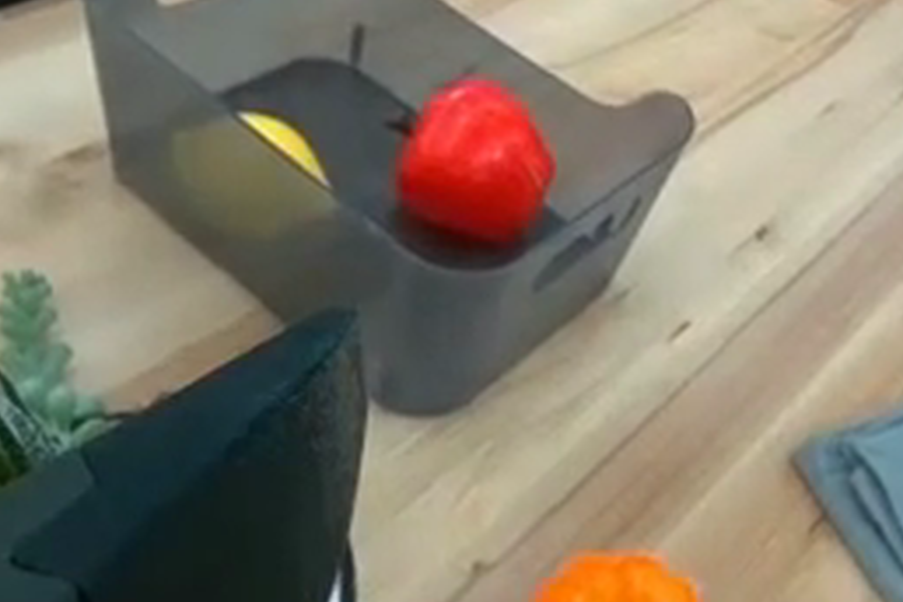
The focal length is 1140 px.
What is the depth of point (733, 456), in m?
0.402
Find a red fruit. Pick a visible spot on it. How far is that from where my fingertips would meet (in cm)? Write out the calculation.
Where the fingertips would meet: at (673, 352), depth ≈ 11.0 cm
Red fruit: at (474, 173), depth ≈ 41.9 cm
Forward = object depth - fingertip depth = 41.9 - 11.0 = 30.9 cm
Right of the fingertips ≈ -4.5 cm
Down from the fingertips ≈ -1.2 cm
Straight-line distance = sqrt(forward^2 + right^2 + down^2) = sqrt(30.9^2 + (-4.5)^2 + (-1.2)^2) = 31.2 cm
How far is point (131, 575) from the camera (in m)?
0.063
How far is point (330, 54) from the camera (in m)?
0.516
